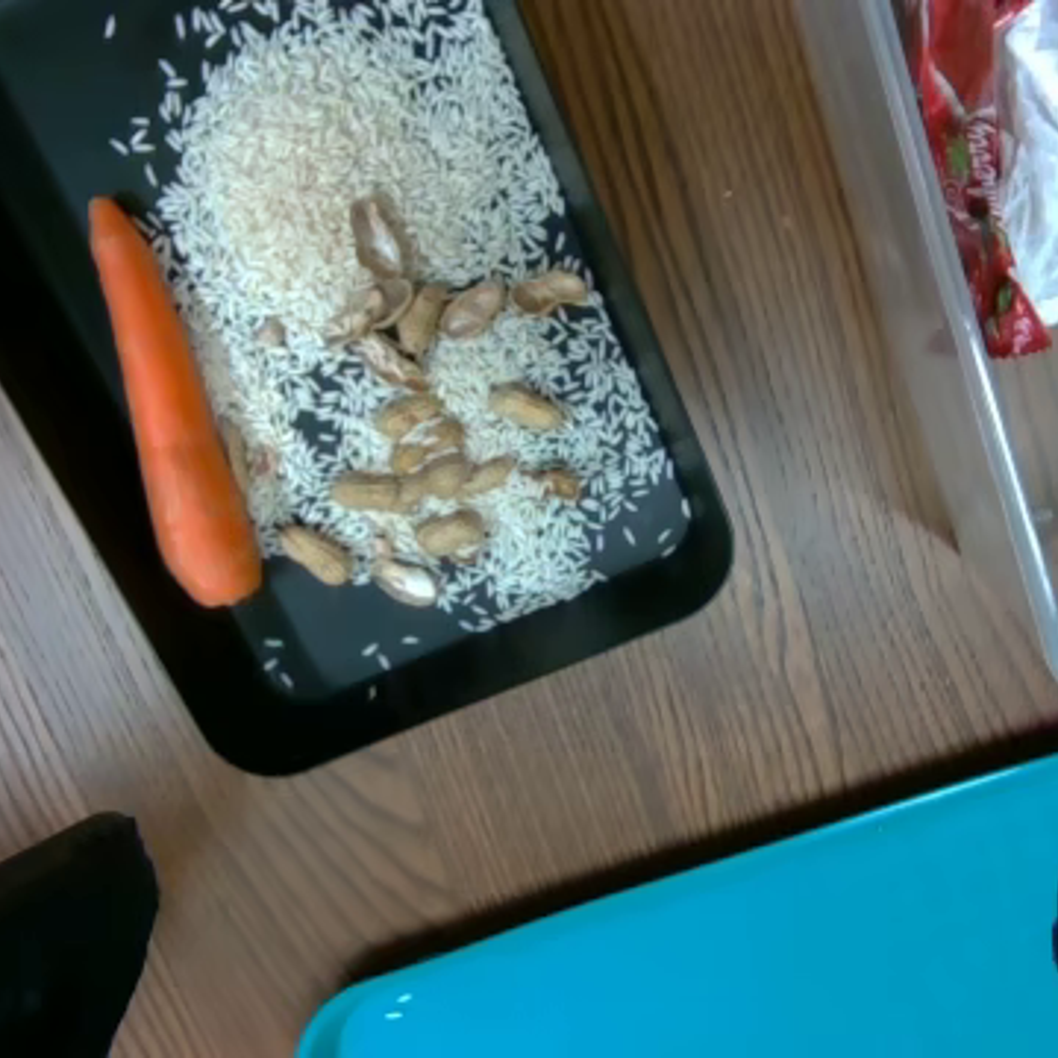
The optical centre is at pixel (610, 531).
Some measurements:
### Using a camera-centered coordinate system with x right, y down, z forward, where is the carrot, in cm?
(-13.3, -0.7, 30.8)

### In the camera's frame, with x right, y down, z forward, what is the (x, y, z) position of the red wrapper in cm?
(9.5, -13.9, 27.2)

